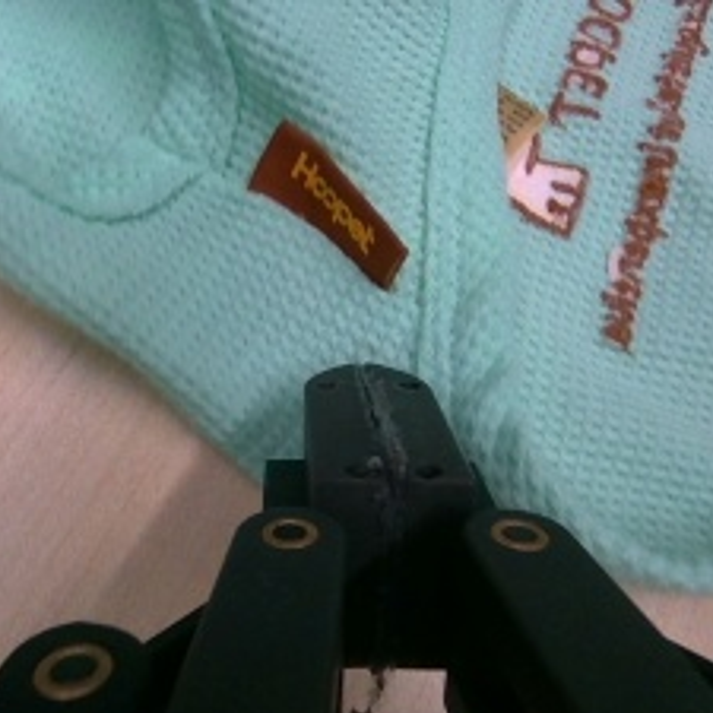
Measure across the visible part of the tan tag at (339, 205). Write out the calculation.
True span ≈ 2.5 cm
Edges: (265, 150), (404, 255)
Apparent span = √((404 - 265)² + (255 - 150)²) = 174 px
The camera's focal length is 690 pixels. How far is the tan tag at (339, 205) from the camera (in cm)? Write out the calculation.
Depth = focal length · true span / apparent span = 690 · 2.5 / 174 = 9.9 cm
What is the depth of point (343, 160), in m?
0.101
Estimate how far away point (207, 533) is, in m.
0.110
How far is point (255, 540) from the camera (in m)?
0.070
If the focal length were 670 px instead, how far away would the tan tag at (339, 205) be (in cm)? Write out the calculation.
Depth = focal length · true span / apparent span = 670 · 2.5 / 174 = 9.6 cm
